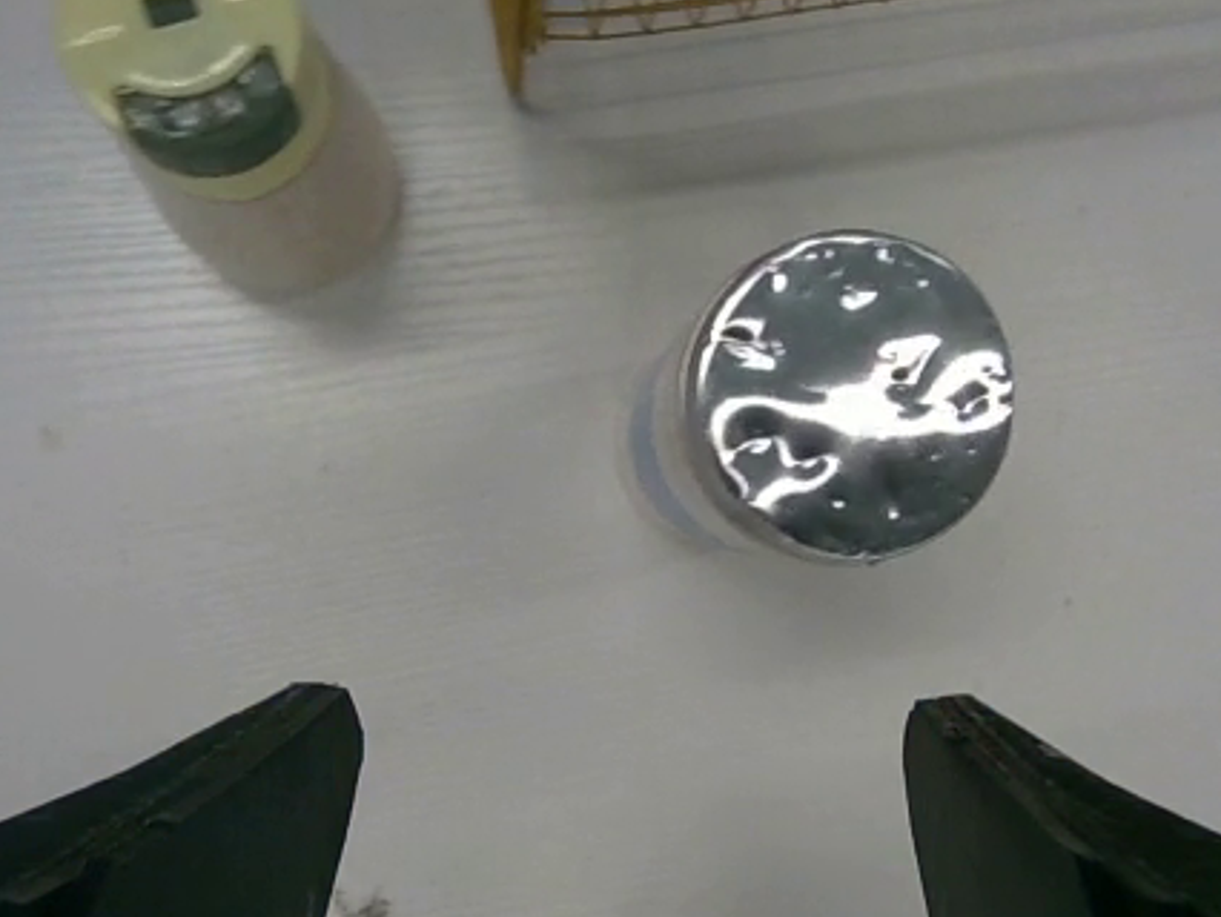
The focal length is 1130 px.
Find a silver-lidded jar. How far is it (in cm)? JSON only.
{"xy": [829, 416], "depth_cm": 19.0}
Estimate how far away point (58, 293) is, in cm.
30.9
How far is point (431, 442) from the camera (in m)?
0.326
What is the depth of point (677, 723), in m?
0.341
